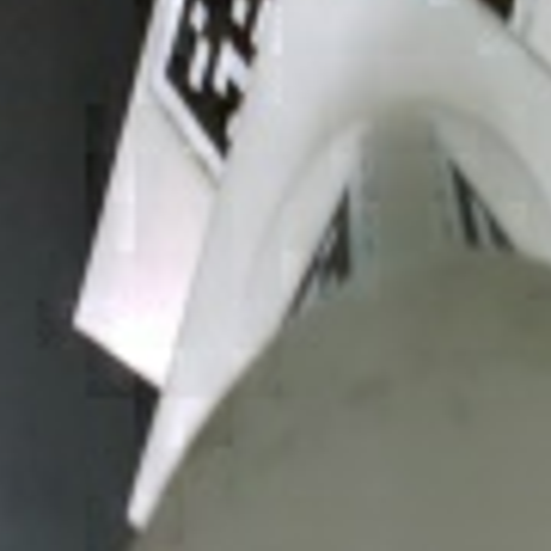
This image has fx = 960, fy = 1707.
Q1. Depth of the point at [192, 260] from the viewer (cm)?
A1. 18.6 centimetres.

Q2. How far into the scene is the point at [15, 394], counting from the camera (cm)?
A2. 20.4 centimetres.

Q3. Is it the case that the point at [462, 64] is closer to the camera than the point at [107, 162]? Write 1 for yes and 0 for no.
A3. 1

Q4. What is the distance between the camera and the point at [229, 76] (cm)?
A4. 18.0 centimetres.

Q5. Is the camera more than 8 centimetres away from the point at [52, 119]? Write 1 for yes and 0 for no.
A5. 1

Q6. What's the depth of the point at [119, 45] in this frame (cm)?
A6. 19.1 centimetres.

